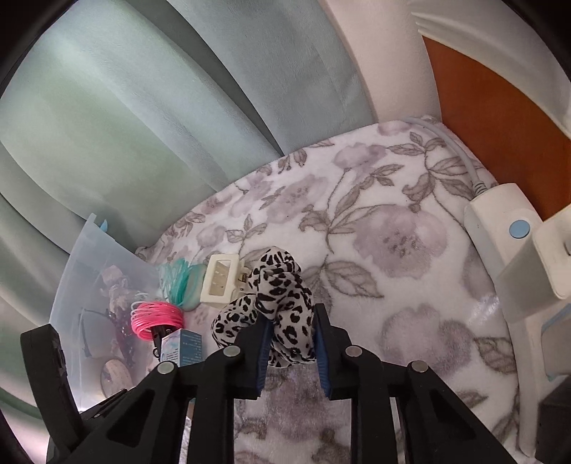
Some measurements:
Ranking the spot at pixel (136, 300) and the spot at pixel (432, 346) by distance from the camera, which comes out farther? The spot at pixel (136, 300).
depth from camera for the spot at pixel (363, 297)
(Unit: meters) Approximately 0.141 m.
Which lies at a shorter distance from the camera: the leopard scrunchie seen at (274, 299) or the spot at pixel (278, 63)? The leopard scrunchie seen at (274, 299).
